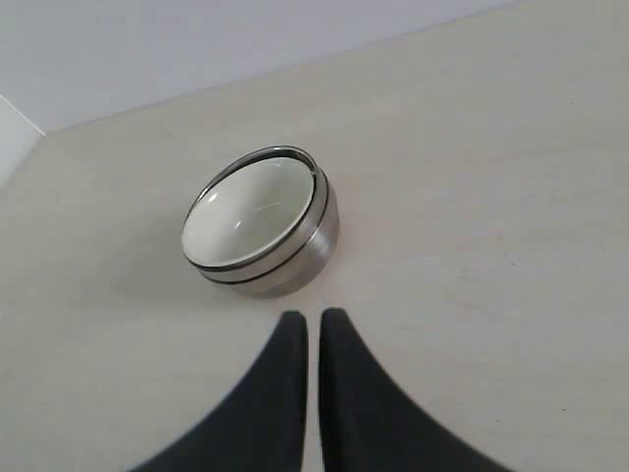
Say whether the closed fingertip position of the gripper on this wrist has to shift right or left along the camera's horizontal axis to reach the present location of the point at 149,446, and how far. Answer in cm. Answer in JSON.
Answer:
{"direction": "left", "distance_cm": 13.5}

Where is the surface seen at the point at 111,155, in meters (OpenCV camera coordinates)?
(-0.340, -0.102, 0.822)

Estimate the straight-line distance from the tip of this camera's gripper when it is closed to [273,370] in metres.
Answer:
0.034

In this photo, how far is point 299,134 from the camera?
60.0 centimetres

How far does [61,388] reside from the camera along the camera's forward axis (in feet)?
1.652

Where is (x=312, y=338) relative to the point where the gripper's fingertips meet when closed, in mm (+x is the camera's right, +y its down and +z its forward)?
(0, -6, -17)

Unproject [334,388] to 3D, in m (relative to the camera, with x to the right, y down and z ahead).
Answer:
(0.004, 0.029, 0.082)

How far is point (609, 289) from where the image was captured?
317mm

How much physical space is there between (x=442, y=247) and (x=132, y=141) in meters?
0.610

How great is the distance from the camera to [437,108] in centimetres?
51.0

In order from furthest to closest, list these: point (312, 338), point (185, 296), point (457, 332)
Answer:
1. point (185, 296)
2. point (457, 332)
3. point (312, 338)

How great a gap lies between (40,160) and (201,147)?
47.0cm

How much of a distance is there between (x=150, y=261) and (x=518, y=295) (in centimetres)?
40.8

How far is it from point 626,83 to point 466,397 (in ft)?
0.993

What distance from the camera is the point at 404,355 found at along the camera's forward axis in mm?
354

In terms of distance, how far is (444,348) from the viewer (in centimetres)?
34.3

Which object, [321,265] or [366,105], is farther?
[366,105]

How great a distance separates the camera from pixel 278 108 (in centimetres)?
66.4

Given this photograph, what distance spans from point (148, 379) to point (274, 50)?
47.5 centimetres

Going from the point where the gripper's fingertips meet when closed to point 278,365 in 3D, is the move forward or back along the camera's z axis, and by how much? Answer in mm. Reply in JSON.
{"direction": "back", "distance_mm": 31}

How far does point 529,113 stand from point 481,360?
24.0cm

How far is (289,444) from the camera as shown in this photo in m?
0.065

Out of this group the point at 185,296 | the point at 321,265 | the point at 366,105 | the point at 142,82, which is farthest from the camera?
the point at 142,82

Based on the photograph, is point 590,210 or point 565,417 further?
point 590,210

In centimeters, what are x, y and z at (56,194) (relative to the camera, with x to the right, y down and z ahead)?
(-43.5, -3.7, 82.8)

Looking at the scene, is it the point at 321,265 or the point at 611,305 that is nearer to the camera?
the point at 611,305

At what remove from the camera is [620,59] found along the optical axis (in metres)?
0.436
